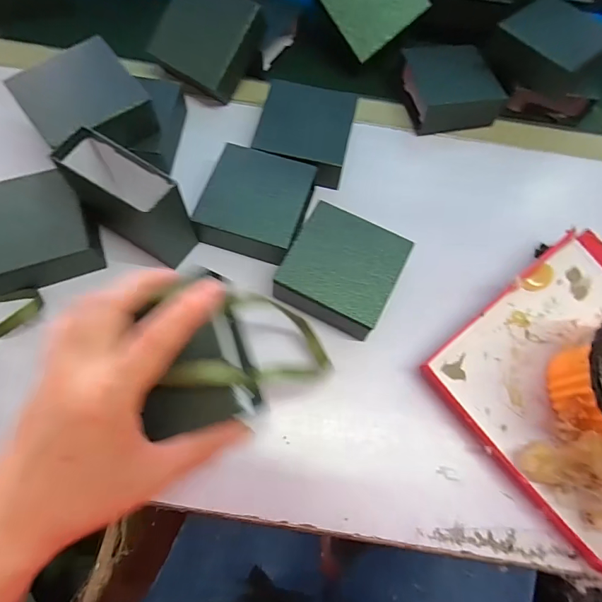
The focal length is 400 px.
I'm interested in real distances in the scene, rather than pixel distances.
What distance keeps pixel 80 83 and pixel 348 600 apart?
0.55 metres

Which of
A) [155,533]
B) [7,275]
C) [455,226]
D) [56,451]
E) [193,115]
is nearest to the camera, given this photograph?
[56,451]

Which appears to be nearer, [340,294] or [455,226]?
[340,294]

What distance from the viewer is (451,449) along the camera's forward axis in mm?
316

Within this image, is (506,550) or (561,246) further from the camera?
(561,246)

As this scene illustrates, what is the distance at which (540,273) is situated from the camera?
35.3cm

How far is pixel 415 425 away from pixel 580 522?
0.440 feet

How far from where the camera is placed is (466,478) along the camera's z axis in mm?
309

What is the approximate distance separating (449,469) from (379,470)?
0.06 m

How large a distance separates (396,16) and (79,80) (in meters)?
0.33

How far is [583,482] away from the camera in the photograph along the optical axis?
28.7 cm

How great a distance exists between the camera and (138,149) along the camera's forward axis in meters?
0.36

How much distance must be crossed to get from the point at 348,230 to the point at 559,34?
319 millimetres

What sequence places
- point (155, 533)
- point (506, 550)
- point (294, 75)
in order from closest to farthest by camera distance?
point (506, 550) → point (294, 75) → point (155, 533)

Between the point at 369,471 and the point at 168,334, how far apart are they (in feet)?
0.65

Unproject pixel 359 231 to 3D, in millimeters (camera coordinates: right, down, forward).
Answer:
(52, -61, 347)

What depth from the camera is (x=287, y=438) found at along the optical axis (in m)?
0.32

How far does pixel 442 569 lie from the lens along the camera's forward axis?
390 millimetres

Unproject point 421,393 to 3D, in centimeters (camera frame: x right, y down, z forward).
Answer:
(10.2, 7.9, 33.7)

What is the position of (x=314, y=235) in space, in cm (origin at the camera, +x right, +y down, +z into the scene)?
(1.2, -5.6, 34.1)

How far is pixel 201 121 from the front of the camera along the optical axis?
0.43 metres

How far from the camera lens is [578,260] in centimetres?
36.0
